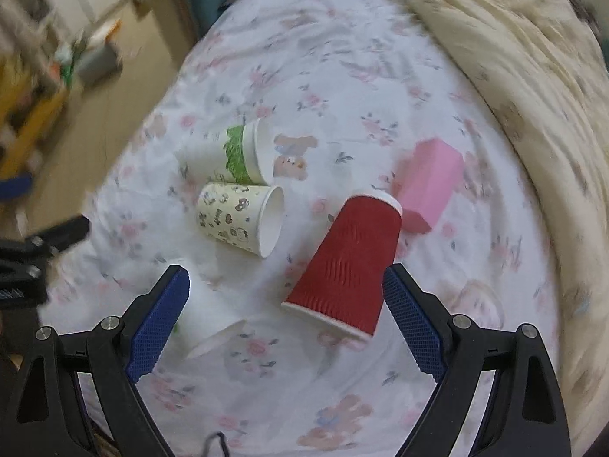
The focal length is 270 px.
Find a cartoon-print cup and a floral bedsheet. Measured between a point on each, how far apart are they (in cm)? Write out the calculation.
Cartoon-print cup: pixel (244, 216), depth ≈ 22.9 cm
Floral bedsheet: pixel (350, 81), depth ≈ 36.5 cm
Offset in the image plane ≈ 23.0 cm
Depth offset = 36.5 - 22.9 = 13.6 cm
Distance = √(offset in the image plane² + depth offset²) = √(23.0² + 13.6²) = 26.7 cm
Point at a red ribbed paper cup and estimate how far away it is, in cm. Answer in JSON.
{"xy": [338, 290], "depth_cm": 19.0}
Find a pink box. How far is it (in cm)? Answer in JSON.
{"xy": [434, 167], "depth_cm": 25.5}
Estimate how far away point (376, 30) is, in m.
0.414
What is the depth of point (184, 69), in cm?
37.9
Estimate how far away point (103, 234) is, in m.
0.272
